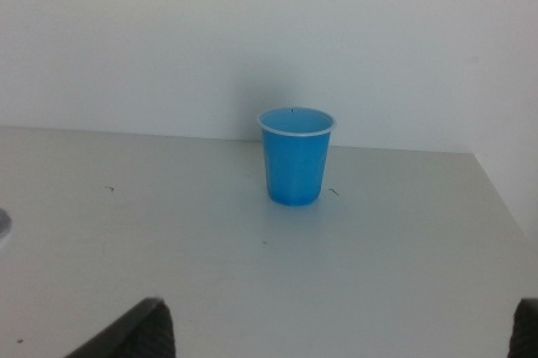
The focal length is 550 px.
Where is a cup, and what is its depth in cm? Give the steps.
Position in the image: (304, 163)
Edge pixels: (296, 108), (296, 205)
Apparent size = 205 − 108 = 97 px
True size ≈ 9.5 cm
Depth = focal length × true size / apparent size = 550 × 9.5 / 97 = 53.9 cm
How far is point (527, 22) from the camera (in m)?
0.590
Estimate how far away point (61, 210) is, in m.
0.482
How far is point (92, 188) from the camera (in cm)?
52.3
